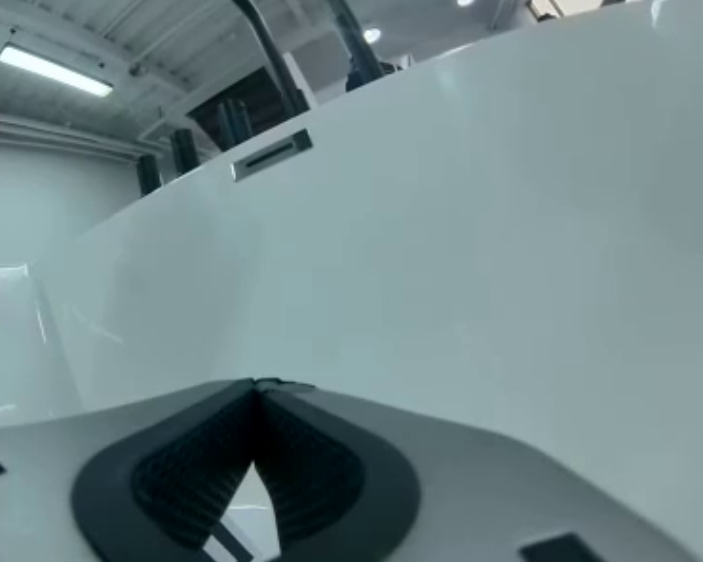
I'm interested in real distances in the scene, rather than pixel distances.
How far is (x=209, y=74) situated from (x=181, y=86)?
383 millimetres

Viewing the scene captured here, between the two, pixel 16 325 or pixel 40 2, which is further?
pixel 40 2

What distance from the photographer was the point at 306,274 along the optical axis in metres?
0.335

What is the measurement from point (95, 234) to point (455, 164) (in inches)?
23.78

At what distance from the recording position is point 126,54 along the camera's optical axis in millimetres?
1652

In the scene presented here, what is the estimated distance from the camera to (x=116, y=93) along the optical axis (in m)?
2.117

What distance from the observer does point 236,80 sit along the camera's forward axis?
2.751 meters

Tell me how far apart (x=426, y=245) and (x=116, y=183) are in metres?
4.532

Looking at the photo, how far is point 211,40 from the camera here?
7.039 feet

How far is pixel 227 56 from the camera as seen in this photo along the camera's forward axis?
8.018ft

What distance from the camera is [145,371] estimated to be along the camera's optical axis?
16.56 inches

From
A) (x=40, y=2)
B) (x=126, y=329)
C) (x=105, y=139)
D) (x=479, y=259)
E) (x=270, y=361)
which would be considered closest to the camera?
(x=479, y=259)

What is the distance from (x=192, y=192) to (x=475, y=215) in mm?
354

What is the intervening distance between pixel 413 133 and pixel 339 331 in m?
0.231

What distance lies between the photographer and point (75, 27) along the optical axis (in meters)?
1.055

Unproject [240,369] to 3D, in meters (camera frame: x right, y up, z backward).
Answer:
(-0.146, -0.127, -0.373)

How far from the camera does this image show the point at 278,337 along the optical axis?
355mm

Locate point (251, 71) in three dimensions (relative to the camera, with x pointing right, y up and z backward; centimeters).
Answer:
(-102.6, 247.9, -269.2)

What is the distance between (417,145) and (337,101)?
4.09 inches

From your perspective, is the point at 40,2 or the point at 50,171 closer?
the point at 40,2

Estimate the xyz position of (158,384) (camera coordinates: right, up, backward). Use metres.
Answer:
(-0.319, -0.196, -0.417)

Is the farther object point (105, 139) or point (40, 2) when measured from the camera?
point (105, 139)

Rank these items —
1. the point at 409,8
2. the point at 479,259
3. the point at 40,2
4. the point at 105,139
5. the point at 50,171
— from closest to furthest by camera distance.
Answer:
the point at 479,259
the point at 40,2
the point at 50,171
the point at 105,139
the point at 409,8
